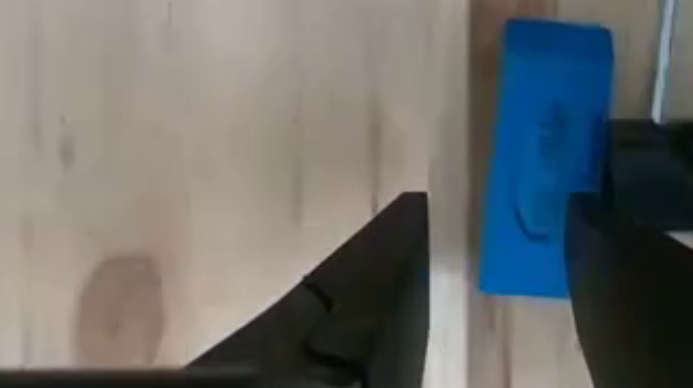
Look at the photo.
Looking from the camera, on which side of the small blue block at pixel x=540, y=154 would you find the black binder clip at pixel x=687, y=171, left or right?
right
Which side of the black binder clip at pixel x=687, y=171, left or right, should a spoon go if it must sit between the black binder clip at pixel x=687, y=171 and the small blue block at pixel x=540, y=154 in the picture?
left
